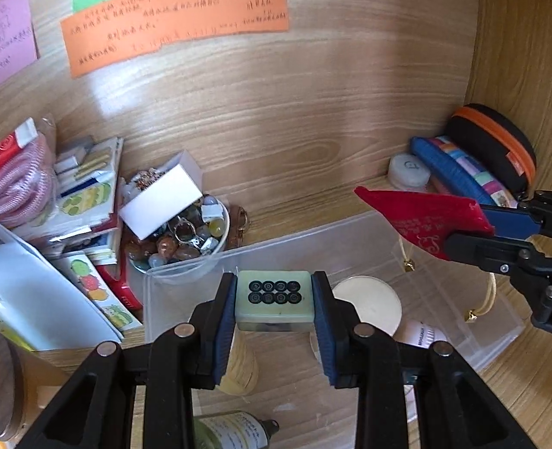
3D dist the spot at x=140, y=216 to the white box at x=161, y=203 (mm) ... 23
3D dist the spot at x=108, y=337 to the spot at x=350, y=120 (mm) ... 363
3D dist the spot at x=177, y=39 to the spot at x=479, y=74 (mm) ... 424
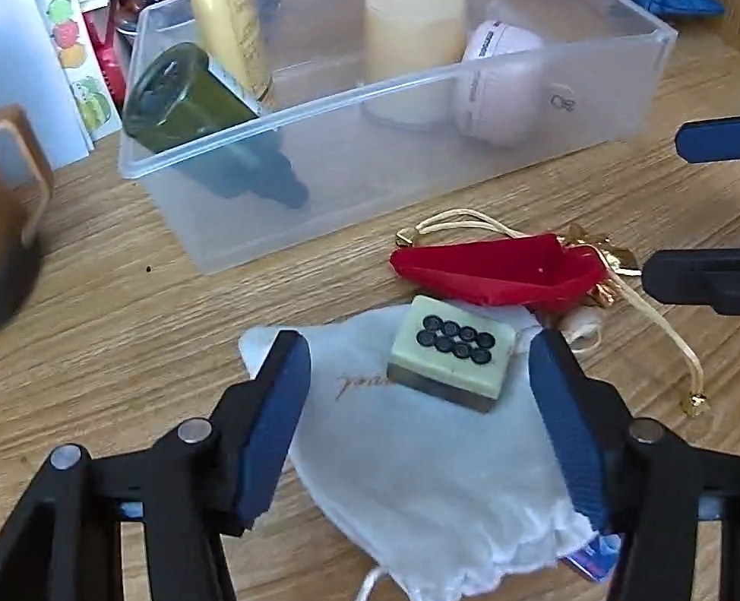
3D dist the gold bottle at x=231, y=23 to the cream cylinder at x=413, y=35 (mm) ... 87
3D dist the green bottle at x=193, y=107 to the white drawstring pouch at x=421, y=460 (mm) ... 129
3D dist the mahjong tile at x=453, y=359 to the spot at x=421, y=298 (mm) ... 24
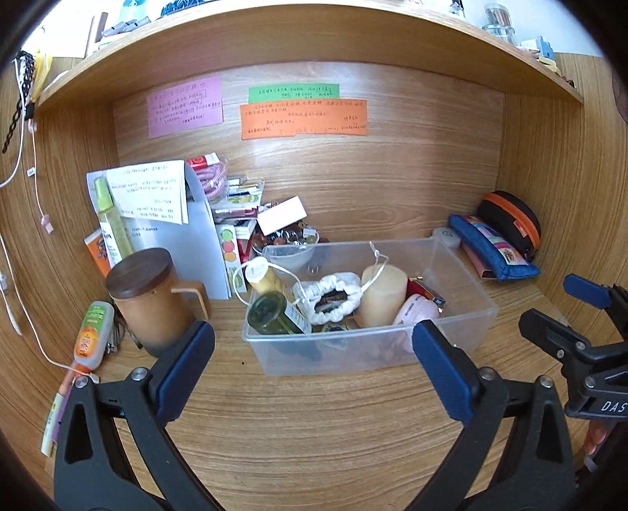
3D dist the cream candle at x=383, y=295 to the lidded brown mug at x=153, y=299 (mm) ... 242
3D dist the white drawstring pouch at x=334, y=295 to the spot at x=407, y=157 (mm) ... 296
3D dist the spot at x=238, y=86 to the bare tabletop at x=314, y=425 (mm) ... 461
